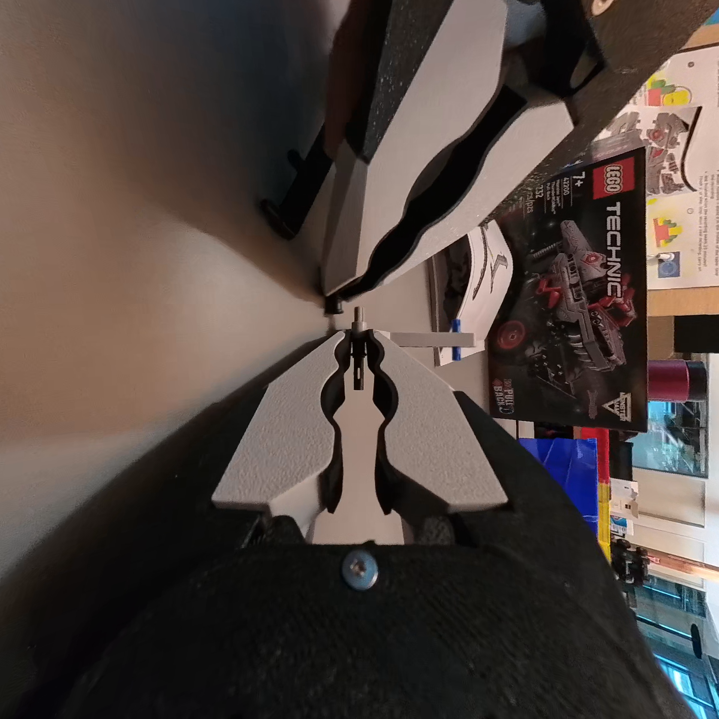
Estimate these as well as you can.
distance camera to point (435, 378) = 0.099 meters
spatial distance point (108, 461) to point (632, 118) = 0.583 meters
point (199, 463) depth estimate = 0.071 meters
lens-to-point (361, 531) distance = 0.166 meters
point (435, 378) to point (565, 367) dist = 0.291 meters
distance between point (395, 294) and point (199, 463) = 0.154 meters
